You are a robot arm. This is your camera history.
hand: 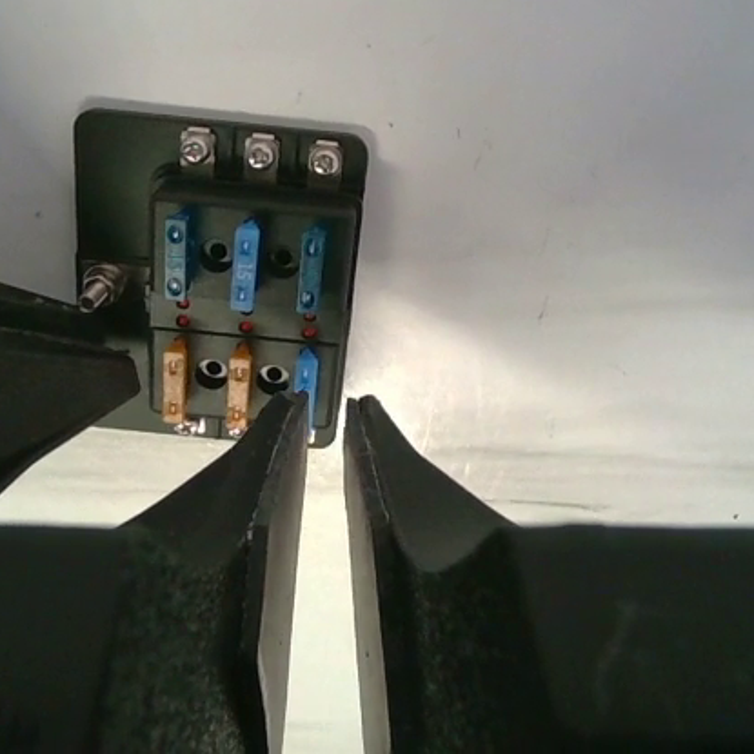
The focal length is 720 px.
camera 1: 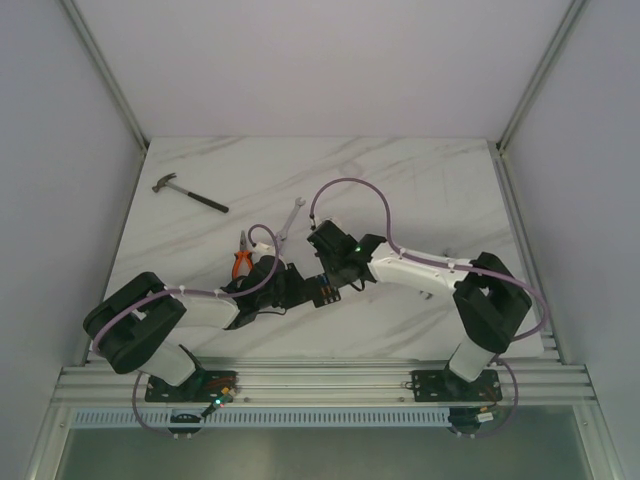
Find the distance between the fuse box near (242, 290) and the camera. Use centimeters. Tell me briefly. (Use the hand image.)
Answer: Roughly 16.8 centimetres.
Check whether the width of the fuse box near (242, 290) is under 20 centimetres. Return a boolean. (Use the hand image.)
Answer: true
